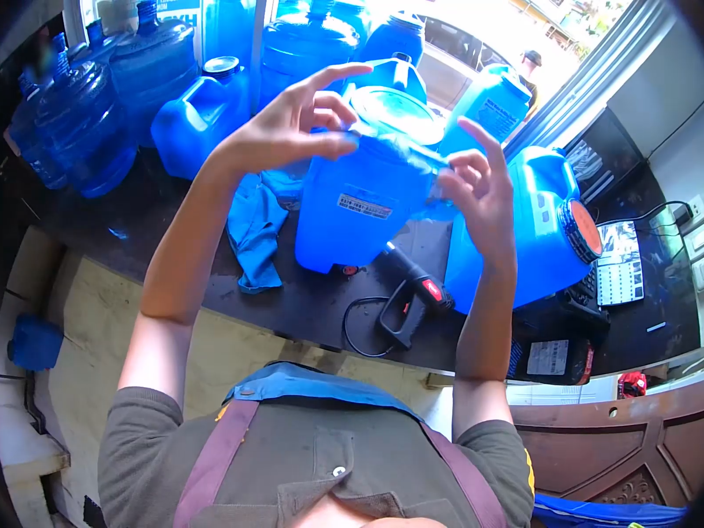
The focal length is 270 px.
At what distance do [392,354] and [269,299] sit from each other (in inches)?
12.04

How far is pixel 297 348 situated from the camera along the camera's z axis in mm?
1368

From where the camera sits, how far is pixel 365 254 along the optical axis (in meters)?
0.548

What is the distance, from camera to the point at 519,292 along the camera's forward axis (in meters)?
0.513

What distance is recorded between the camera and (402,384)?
1435 mm

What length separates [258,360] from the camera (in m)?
1.330

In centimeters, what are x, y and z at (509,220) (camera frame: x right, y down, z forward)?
(15.9, -4.5, 23.8)

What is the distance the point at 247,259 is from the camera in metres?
0.582

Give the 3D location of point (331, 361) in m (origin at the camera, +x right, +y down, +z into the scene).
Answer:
(-0.107, 0.522, 1.382)

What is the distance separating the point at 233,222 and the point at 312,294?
0.852 feet

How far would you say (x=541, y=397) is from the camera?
1244mm

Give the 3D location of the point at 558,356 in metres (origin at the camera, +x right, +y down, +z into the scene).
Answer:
(0.587, 0.255, 0.565)

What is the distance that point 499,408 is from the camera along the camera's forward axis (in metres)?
0.269

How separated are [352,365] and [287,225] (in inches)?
40.18

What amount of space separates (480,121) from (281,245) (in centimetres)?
72.2

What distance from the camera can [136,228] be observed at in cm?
79.3
